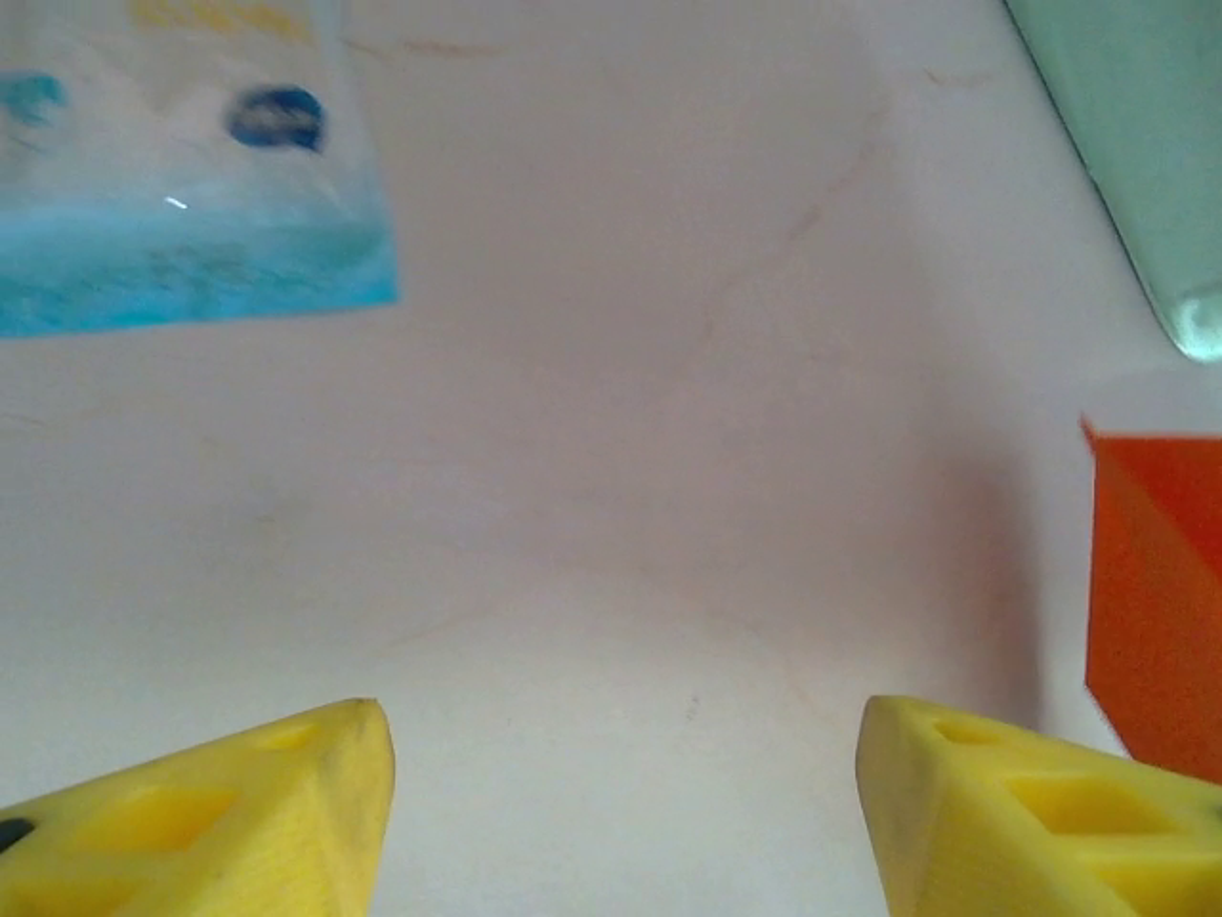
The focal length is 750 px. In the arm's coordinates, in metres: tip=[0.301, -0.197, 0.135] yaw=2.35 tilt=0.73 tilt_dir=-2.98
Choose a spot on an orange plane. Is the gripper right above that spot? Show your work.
Orange plane: pixel (1156, 612)
Spot straight below the gripper: (418, 640)
Offset right in the image ≈ 0.218 m
Offset up in the image ≈ 0.001 m
Image right, in the arm's axes = (cos(yaw), sin(yaw)) = (cos(2.35), sin(2.35)) = (-0.703, 0.711)
Image up, in the arm's axes = (-sin(yaw), cos(yaw)) = (-0.711, -0.703)
Move = offset right * image right + offset up * image up = 0.218 * (-0.703, 0.711) + 0.001 * (-0.711, -0.703) = (-0.154, 0.154) m
Target = tip + move = (0.301, -0.197) + (-0.154, 0.154) = (0.147, -0.043) m
Distance to move = sqrt((-0.154)^2 + 0.154^2) = 0.218 m
Lined up (within 0.02 m)? 0.218 >= 0.02, so no
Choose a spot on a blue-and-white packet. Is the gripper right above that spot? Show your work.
Blue-and-white packet: pixel (172, 211)
Spot straight below the gripper: (418, 640)
Offset right in the image ≈ -0.061 m
Offset up in the image ≈ 0.104 m
Image right, in the arm's axes = (cos(yaw), sin(yaw)) = (cos(2.35), sin(2.35)) = (-0.703, 0.711)
Image up, in the arm's axes = (-sin(yaw), cos(yaw)) = (-0.711, -0.703)
Move = offset right * image right + offset up * image up = -0.061 * (-0.703, 0.711) + 0.104 * (-0.711, -0.703) = (-0.031, -0.116) m
Target = tip + move = (0.301, -0.197) + (-0.031, -0.116) = (0.270, -0.313) m
Distance to move = sqrt((-0.031)^2 + (-0.116)^2) = 0.120 m
Lined up (within 0.02 m)? 0.120 >= 0.02, so no
